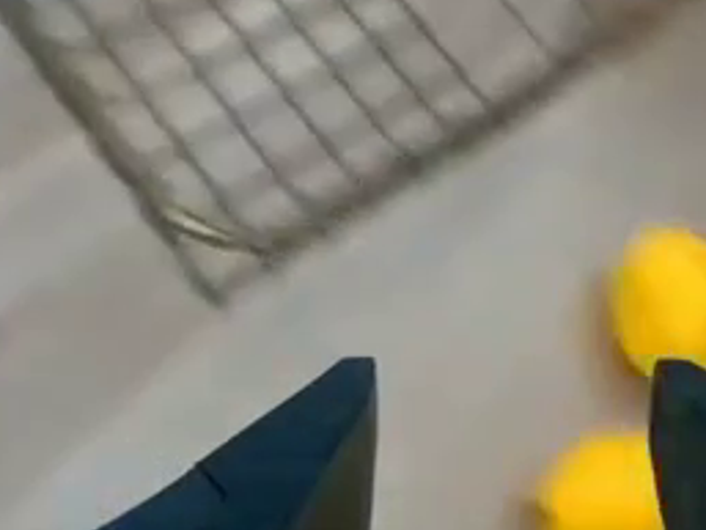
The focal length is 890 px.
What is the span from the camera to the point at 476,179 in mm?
380

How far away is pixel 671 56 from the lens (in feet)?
1.418

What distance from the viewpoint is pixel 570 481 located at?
12.15 inches

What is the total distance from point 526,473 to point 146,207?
0.580ft

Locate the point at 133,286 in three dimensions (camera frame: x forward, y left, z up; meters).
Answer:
(0.331, 0.079, -0.008)

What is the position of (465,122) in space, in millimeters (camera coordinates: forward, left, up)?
(389, -50, 63)

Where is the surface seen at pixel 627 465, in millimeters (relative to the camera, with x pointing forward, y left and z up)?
(307, -96, -70)

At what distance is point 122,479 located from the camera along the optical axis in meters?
0.311

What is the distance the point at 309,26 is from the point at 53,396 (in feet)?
0.622

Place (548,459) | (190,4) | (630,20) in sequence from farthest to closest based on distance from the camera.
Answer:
(630,20), (190,4), (548,459)

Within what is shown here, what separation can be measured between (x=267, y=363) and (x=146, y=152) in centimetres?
9.6

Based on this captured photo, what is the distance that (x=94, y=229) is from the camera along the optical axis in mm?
335

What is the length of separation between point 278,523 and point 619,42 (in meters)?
0.407

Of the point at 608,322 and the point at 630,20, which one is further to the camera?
the point at 630,20

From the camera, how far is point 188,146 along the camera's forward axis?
1.167 ft

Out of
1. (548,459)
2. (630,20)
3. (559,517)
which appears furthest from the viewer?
(630,20)

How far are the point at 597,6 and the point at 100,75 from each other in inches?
9.43

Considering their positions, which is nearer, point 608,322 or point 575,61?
point 608,322

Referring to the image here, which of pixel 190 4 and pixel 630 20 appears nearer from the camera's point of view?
pixel 190 4

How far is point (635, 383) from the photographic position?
36.3 cm

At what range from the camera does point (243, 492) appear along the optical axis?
7.0 centimetres

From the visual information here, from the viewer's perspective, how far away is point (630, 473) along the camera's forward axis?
306mm

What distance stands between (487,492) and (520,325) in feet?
0.225
